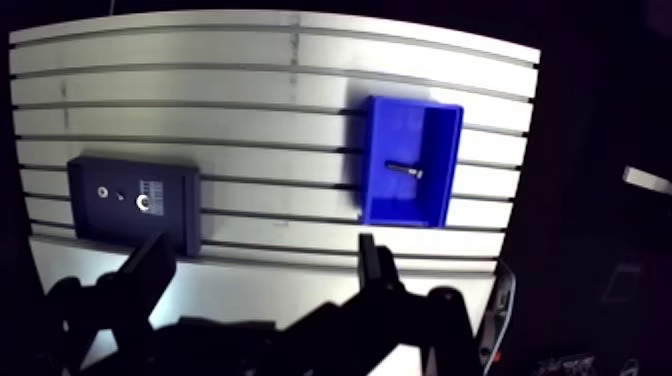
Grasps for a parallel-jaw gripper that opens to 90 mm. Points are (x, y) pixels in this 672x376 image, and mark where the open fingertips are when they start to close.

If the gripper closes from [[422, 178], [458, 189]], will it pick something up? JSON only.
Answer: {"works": true}

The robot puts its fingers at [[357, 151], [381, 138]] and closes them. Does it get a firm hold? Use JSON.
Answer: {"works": false, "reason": "off_balance"}

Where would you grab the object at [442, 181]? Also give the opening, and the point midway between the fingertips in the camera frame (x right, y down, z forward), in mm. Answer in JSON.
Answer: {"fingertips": [[348, 151], [389, 154]], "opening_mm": 48, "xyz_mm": [43, -53, 447]}

